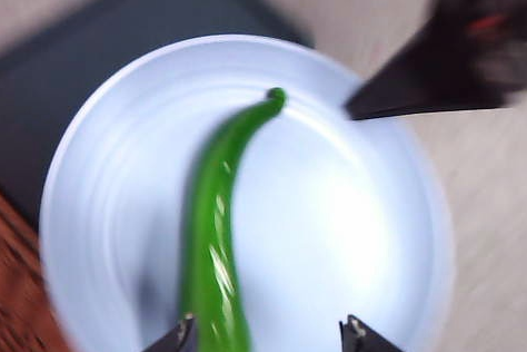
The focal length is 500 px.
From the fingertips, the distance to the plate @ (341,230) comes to 20 cm.
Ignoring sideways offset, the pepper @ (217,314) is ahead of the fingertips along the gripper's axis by 10 cm.
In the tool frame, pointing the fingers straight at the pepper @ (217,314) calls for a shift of 3 cm left and 5 cm down.
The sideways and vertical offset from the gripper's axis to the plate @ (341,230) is 4 cm right and 4 cm down.
